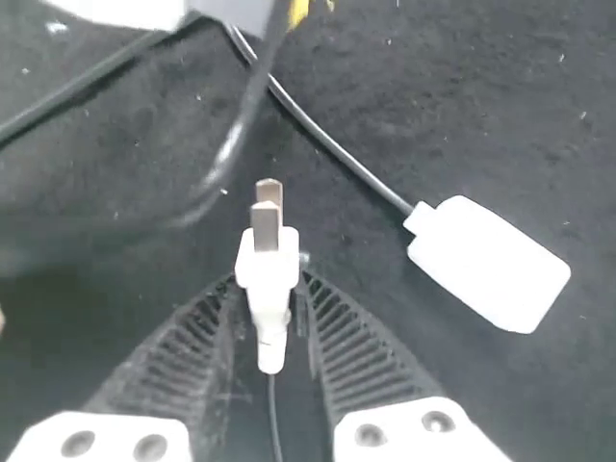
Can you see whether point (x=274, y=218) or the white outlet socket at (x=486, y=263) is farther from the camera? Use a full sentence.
Between the white outlet socket at (x=486, y=263) and point (x=274, y=218), the one that lies farther from the camera is the white outlet socket at (x=486, y=263).
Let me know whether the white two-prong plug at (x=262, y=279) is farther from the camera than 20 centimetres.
no
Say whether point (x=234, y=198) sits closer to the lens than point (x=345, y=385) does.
no
